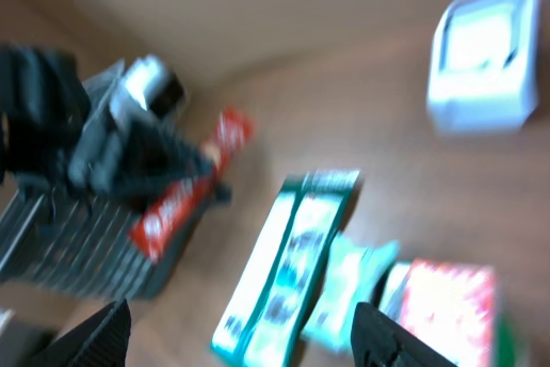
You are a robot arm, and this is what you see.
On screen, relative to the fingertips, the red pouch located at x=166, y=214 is higher.
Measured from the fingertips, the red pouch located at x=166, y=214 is 209 mm away.
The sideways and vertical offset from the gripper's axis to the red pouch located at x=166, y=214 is 64 mm left and 69 mm down.
